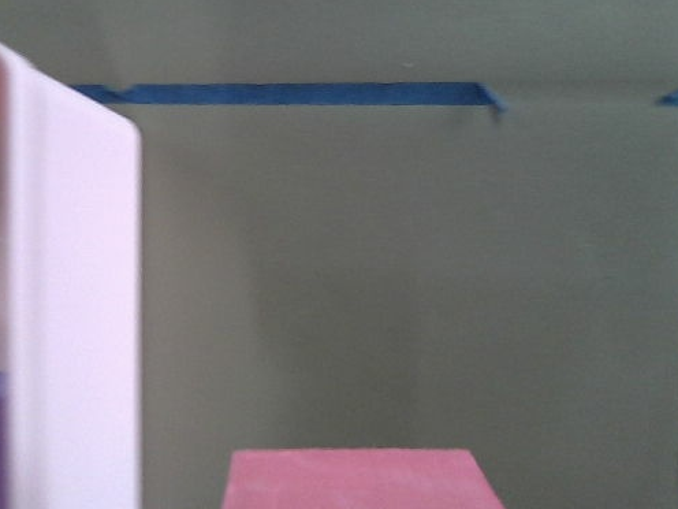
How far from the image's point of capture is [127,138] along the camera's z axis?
0.292 m

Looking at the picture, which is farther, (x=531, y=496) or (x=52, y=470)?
(x=531, y=496)

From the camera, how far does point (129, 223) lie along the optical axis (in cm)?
29.6

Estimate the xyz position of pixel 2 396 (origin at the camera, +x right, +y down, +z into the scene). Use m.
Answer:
(-0.156, 0.066, 0.286)

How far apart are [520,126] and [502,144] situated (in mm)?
10

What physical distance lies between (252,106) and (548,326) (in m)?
0.168

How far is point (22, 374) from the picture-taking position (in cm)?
21.2

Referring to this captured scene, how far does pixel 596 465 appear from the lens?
279mm

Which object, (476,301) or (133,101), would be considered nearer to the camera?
(476,301)

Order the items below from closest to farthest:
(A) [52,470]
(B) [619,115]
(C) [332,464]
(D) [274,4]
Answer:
(C) [332,464] < (A) [52,470] < (B) [619,115] < (D) [274,4]

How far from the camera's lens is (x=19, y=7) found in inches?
12.50

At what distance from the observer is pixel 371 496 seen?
0.471ft

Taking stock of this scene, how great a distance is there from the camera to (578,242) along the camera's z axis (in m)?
0.276

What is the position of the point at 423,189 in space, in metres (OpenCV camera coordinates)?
(0.038, -0.029, 0.286)

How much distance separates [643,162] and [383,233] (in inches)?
4.42

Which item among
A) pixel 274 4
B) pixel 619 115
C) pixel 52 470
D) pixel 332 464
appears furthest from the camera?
pixel 274 4

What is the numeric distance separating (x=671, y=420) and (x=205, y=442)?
0.208 metres

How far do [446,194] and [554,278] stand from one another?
0.191 ft

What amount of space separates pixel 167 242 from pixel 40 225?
0.092 m

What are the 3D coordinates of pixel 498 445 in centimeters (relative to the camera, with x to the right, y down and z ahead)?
(7.0, 8.4, 28.6)

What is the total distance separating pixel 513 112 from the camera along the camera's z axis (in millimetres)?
278

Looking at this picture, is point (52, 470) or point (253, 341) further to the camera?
point (253, 341)

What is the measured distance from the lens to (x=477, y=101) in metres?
0.280
